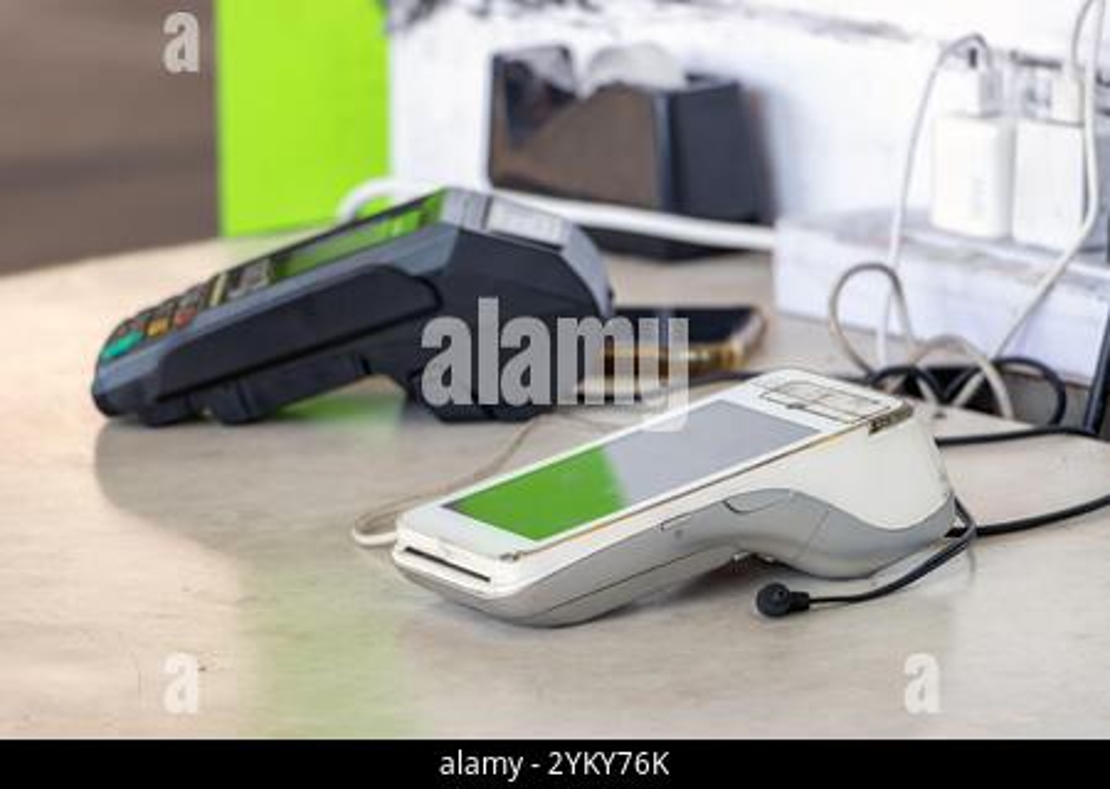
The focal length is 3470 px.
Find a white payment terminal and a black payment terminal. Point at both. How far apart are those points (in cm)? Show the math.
White payment terminal: pixel (689, 504), depth ~ 100.4 cm
Black payment terminal: pixel (349, 311), depth ~ 118.0 cm
Gap across the image ~ 12.4 cm
Depth gap = 118.0 - 100.4 = 17.6 cm
Straight-line distance = sqrt(gap across the image**2 + depth gap**2) = sqrt(12.4**2 + 17.6**2) = 21.5 cm
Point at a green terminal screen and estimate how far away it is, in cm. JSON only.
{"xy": [630, 469], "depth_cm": 102.9}
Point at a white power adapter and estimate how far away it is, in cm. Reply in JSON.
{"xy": [973, 159], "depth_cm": 128.9}
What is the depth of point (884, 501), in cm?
103.0
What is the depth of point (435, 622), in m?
1.016
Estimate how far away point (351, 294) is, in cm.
117.7
